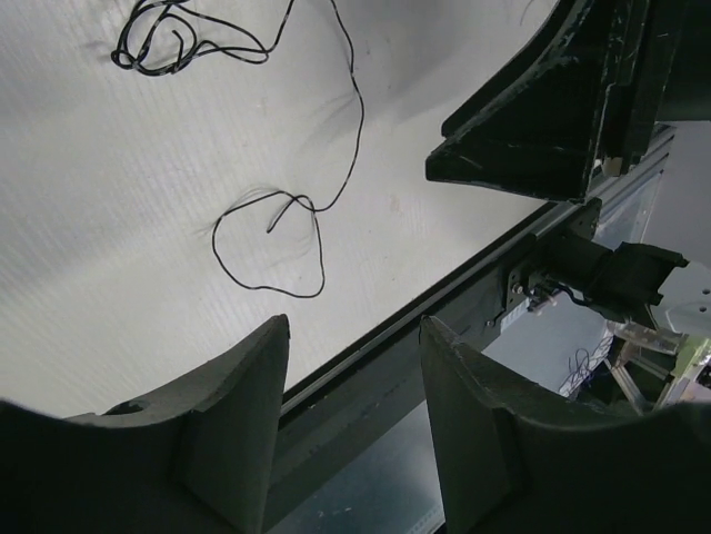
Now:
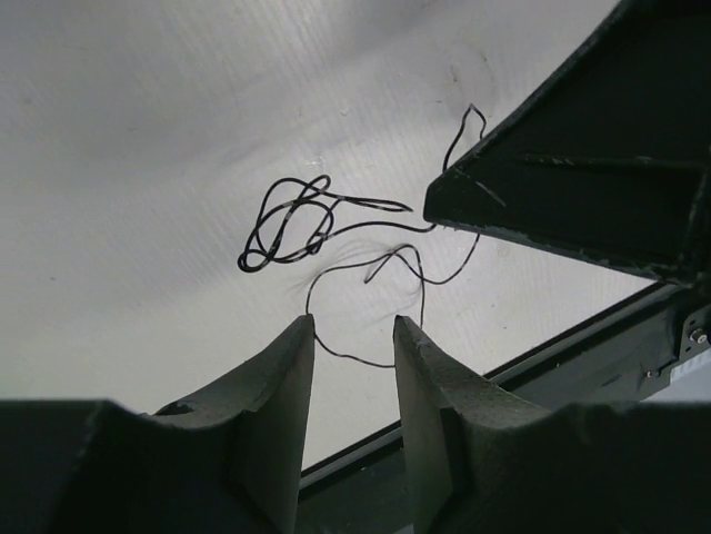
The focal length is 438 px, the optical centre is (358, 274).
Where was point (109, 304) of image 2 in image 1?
[37, 234]
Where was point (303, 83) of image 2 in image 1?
[256, 29]
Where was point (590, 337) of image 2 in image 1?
[450, 290]
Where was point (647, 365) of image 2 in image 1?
[487, 316]
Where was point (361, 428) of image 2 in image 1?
hidden
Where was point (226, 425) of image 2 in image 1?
on the gripper
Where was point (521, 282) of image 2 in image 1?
[405, 236]
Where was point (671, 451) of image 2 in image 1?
on the gripper
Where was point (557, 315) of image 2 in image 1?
[429, 269]
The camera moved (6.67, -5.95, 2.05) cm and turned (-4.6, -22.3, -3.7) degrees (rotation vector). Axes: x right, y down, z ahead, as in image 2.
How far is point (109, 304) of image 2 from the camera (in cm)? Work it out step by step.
Match in image 1: (37, 234)
Lens distortion: small
Without the rotation = (37, 234) rotated by (4.6, 22.3, 3.7) degrees = (251, 195)
Shift in x = 251 - 109 = 142 px
Pixels from centre = 251 - 358 = -107 px
Depth = (focal length * move right - pixels from centre * move ahead) / shift = (438 * 6.67 - (-107) * 2.05) / 142 = (2921.46 - (-219.35)) / 142 = 3140.81 / 142 = 22.1 cm
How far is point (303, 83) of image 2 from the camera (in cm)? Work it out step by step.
Match in image 1: (256, 29)
Lens distortion: small
Without the rotation = (256, 29) rotated by (4.6, 22.3, 3.7) degrees = (446, -18)
Shift in x = 446 - 303 = 143 px
Pixels from centre = 446 - 358 = 88 px
Depth = (focal length * move right - pixels from centre * move ahead) / shift = (438 * 6.67 - 88 * 2.05) / 143 = (2921.46 - 180.4) / 143 = 2741.06 / 143 = 19.2 cm
